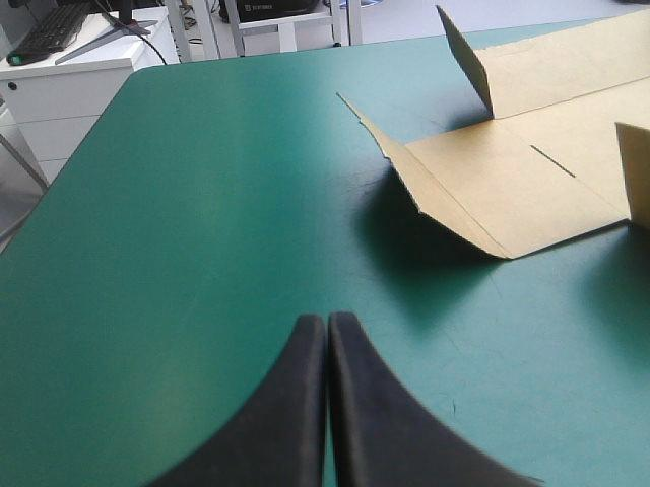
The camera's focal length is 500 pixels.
What is the depth separation between the surface at (x=138, y=222) and the surface at (x=149, y=117), the farther of the two in centimetres?
Answer:
17.1 cm
Depth check: which is nearer the camera, the surface at (x=439, y=360) or the surface at (x=130, y=39)?
Answer:
the surface at (x=439, y=360)
Which is closer to the camera if you compare the surface at (x=323, y=303) and the surface at (x=224, y=169)?
Answer:
the surface at (x=323, y=303)
Report the depth value at the surface at (x=236, y=90). (in centimetres)
Answer:
66.5 cm
